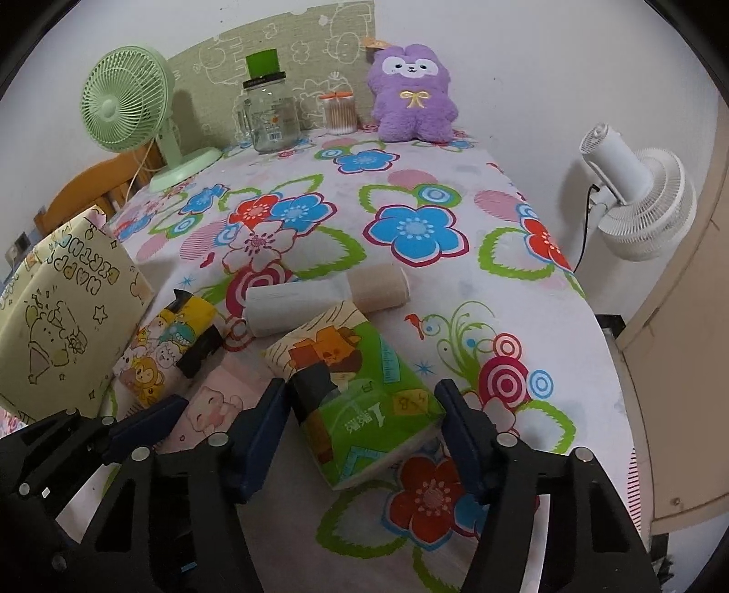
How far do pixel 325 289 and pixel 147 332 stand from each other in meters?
0.116

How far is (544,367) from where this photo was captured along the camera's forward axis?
0.125m

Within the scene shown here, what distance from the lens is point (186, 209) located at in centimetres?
30.0

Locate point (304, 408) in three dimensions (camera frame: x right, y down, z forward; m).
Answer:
(-0.023, 0.037, 0.104)

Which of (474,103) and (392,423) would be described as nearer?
(392,423)

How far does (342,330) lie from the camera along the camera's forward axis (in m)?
0.123

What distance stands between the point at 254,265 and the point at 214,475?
0.167m

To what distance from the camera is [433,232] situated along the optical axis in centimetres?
20.4

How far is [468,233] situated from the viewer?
0.201m

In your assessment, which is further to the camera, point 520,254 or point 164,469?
point 520,254

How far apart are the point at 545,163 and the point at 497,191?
41.4 centimetres

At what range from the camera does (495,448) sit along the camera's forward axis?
69 mm

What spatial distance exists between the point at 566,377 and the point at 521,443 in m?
0.081

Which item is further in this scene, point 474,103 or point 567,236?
point 567,236

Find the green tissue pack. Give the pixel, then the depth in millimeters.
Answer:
(360,392), 104 millimeters

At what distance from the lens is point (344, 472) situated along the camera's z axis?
0.283 feet

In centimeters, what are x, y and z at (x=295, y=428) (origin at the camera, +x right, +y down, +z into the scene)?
(-3.1, 5.3, 12.0)

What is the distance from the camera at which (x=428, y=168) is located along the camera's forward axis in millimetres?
290
